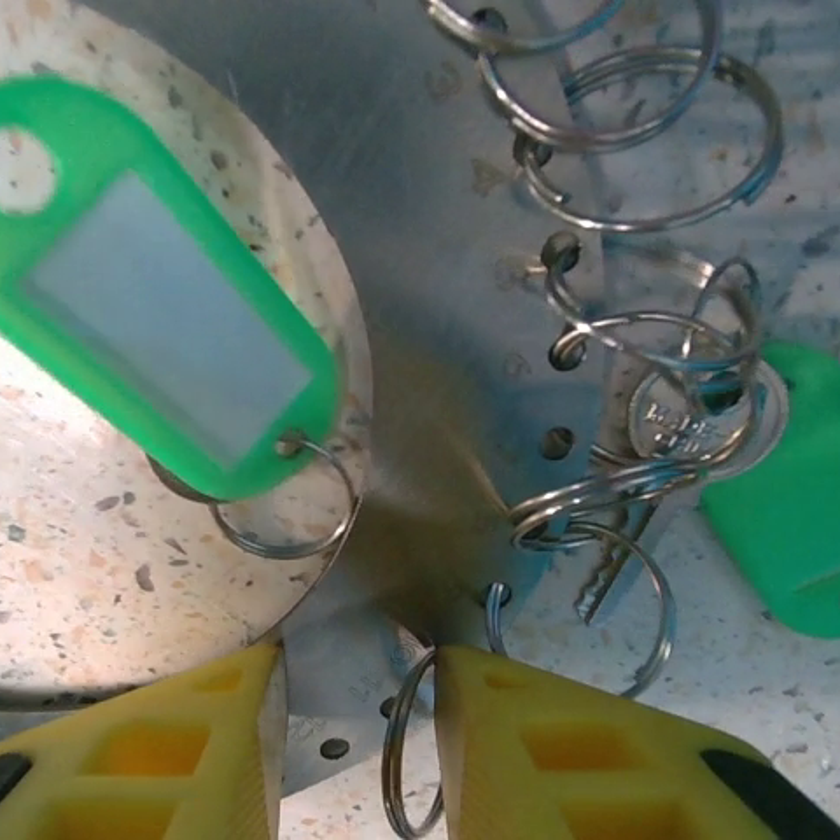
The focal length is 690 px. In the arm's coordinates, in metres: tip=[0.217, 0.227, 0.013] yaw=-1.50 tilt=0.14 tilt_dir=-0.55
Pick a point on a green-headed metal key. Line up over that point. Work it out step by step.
Green-headed metal key: at (125, 287)
Spot straight below the gripper: (359, 667)
Gap right in the picture ~ -0.024 m
Gap up in the picture ~ 0.054 m
Picture right, in the arm's axes = (cos(yaw), sin(yaw)) = (cos(-1.50), sin(-1.50)) = (0.071, -0.997)
Picture up, in the arm's axes = (-sin(yaw), cos(yaw)) = (0.997, 0.071)
Move = gap right * picture right + gap up * picture up = -0.024 * (0.071, -0.997) + 0.054 * (0.997, 0.071) = (0.052, 0.028) m
Target = tip + move = (0.217, 0.227) + (0.052, 0.028) = (0.269, 0.255) m
Distance to move = sqrt(0.052**2 + 0.028**2) = 0.059 m
Lined up to begin with (within 0.02 m)? 0.059 >= 0.02, so no
